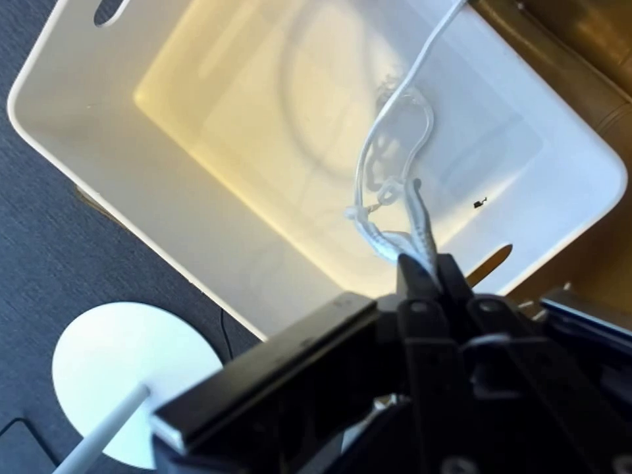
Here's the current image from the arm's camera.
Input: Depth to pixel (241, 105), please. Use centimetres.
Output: 51
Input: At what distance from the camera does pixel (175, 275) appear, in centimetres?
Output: 140
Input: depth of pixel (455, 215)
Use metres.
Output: 0.49
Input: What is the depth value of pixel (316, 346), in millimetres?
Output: 109
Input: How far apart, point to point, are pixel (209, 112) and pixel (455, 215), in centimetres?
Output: 28
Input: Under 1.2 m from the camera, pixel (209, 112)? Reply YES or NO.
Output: YES
